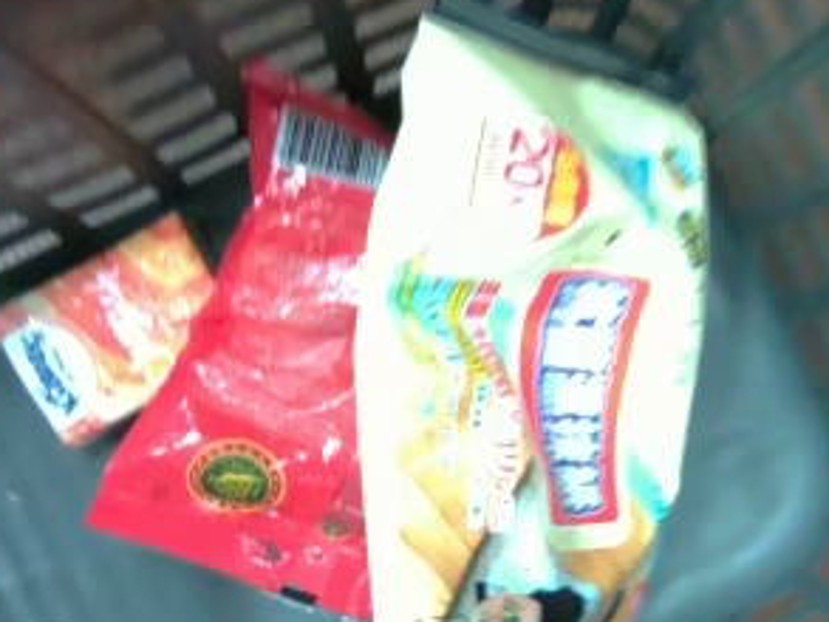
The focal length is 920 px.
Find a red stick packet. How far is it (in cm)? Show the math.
Pixel: (230, 482)
Edge pixels: (226, 572), (384, 130)
Size in pixels = sqrt((384 - 226)^2 + (572 - 130)^2) = 469 px
True size ≈ 14.7 cm
Distance = focal length * true size / size in pixels = 920 * 14.7 / 469 = 28.8 cm
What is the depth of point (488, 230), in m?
0.250
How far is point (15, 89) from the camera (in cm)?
21.7
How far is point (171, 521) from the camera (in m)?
0.281
